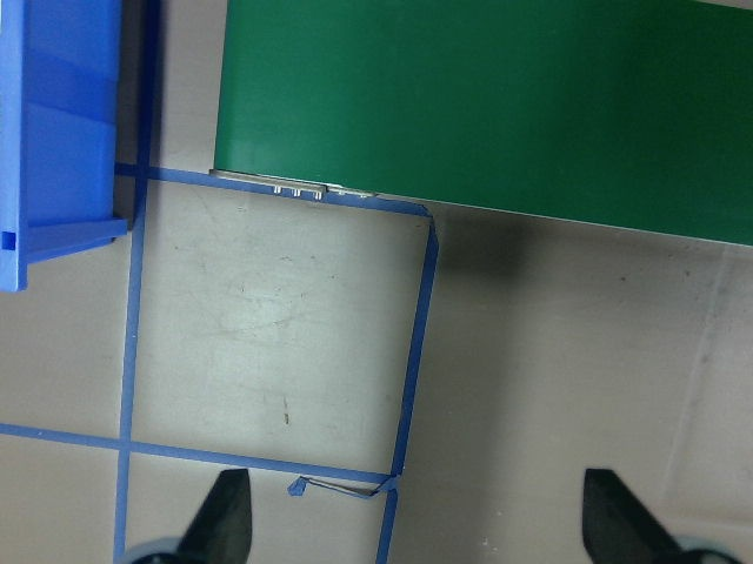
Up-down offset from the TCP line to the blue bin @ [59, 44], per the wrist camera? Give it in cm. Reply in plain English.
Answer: Should be 18.6 centimeters up.
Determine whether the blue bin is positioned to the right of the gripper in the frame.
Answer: no
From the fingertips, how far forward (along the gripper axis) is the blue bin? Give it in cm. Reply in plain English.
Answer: 19.8 centimeters or so.
